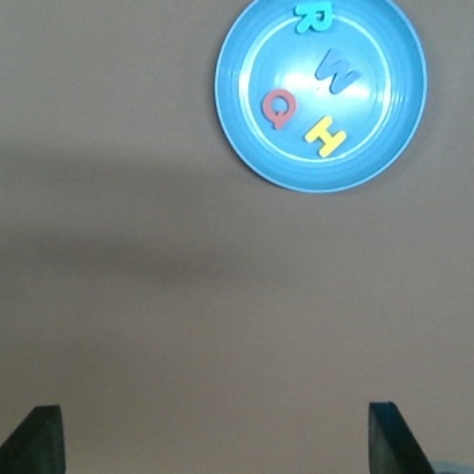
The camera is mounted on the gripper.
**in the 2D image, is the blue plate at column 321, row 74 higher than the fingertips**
yes

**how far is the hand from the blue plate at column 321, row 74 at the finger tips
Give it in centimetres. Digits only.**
39.4

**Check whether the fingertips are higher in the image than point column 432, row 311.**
no

